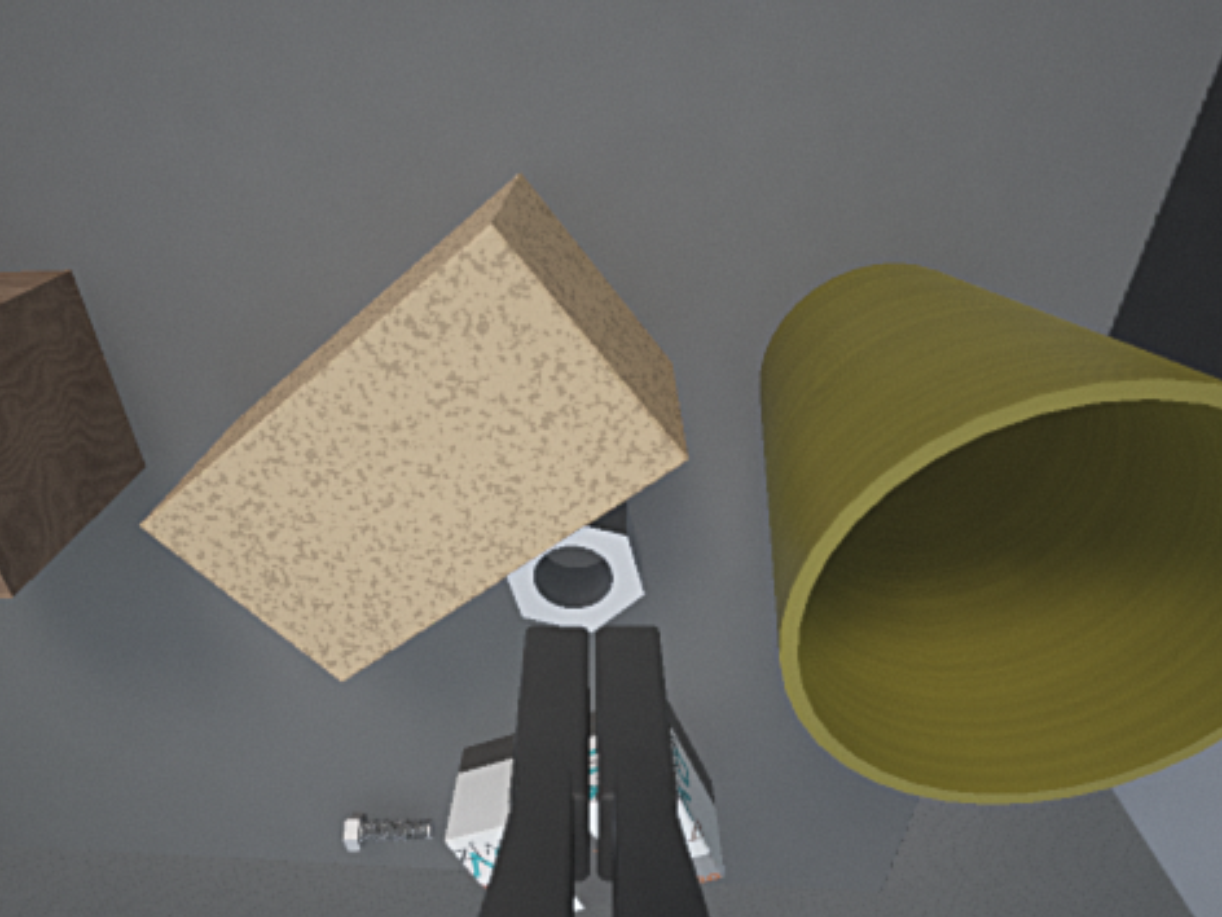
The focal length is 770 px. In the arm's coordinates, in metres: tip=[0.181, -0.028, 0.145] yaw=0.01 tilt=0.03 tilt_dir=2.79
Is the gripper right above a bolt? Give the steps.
Bolt: at (379, 830)
Where the gripper would land: (599, 413)
Gap right in the picture: about -0.089 m
Gap up in the picture: about -0.189 m
Picture right, in the arm's axes = (cos(yaw), sin(yaw)) = (cos(0.01), sin(0.01)) = (1.000, 0.010)
Picture up, in the arm's axes = (-sin(yaw), cos(yaw)) = (-0.010, 1.000)
Move = gap right * picture right + gap up * picture up = -0.089 * (1.000, 0.010) + (-0.189) * (-0.010, 1.000) = (-0.087, -0.190) m
New position = tip + move = (0.181, -0.028) + (-0.087, -0.190) = (0.094, -0.218) m
Distance to move = sqrt((-0.087)^2 + (-0.190)^2) = 0.209 m
Lined up (within 0.02 m)? 0.209 >= 0.02, so no
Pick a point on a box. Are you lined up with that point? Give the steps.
Box: at (433, 441)
Where the gripper would land: (599, 413)
Gap right in the picture: about -0.036 m
Gap up in the picture: about 0.020 m (measured in the arm's xy plane; from this camera angle, the point appears below the landing spot)
Picture right, in the arm's axes = (cos(yaw), sin(yaw)) = (cos(0.01), sin(0.01)) = (1.000, 0.010)
Picture up, in the arm's axes = (-sin(yaw), cos(yaw)) = (-0.010, 1.000)
Move = gap right * picture right + gap up * picture up = -0.036 * (1.000, 0.010) + 0.020 * (-0.010, 1.000) = (-0.036, 0.020) m
New position = tip + move = (0.181, -0.028) + (-0.036, 0.020) = (0.145, -0.008) m
Distance to move = sqrt((-0.036)^2 + 0.020^2) = 0.041 m
Lined up (within 0.02 m)? 0.041 >= 0.02, so no
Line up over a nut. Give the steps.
Nut: at (583, 584)
Where the gripper would land: (599, 413)
Gap right in the picture: about -0.005 m
Gap up in the picture: about -0.057 m
Picture right, in the arm's axes = (cos(yaw), sin(yaw)) = (cos(0.01), sin(0.01)) = (1.000, 0.010)
Picture up, in the arm's axes = (-sin(yaw), cos(yaw)) = (-0.010, 1.000)
Move = gap right * picture right + gap up * picture up = -0.005 * (1.000, 0.010) + (-0.057) * (-0.010, 1.000) = (-0.004, -0.057) m
New position = tip + move = (0.181, -0.028) + (-0.004, -0.057) = (0.177, -0.085) m
Distance to move = sqrt((-0.004)^2 + (-0.057)^2) = 0.057 m
Already lined up (within 0.02 m)? 0.057 >= 0.02, so no
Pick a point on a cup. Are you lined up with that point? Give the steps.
Cup: at (1034, 542)
Where the gripper would land: (599, 413)
Gap right in the picture: about 0.105 m
Gap up in the picture: about -0.008 m
Picture right, in the arm's axes = (cos(yaw), sin(yaw)) = (cos(0.01), sin(0.01)) = (1.000, 0.010)
Picture up, in the arm's axes = (-sin(yaw), cos(yaw)) = (-0.010, 1.000)
Move = gap right * picture right + gap up * picture up = 0.105 * (1.000, 0.010) + (-0.008) * (-0.010, 1.000) = (0.105, -0.007) m
New position = tip + move = (0.181, -0.028) + (0.105, -0.007) = (0.286, -0.035) m
Distance to move = sqrt(0.105^2 + (-0.007)^2) = 0.105 m
Lined up (within 0.02 m)? 0.105 >= 0.02, so no
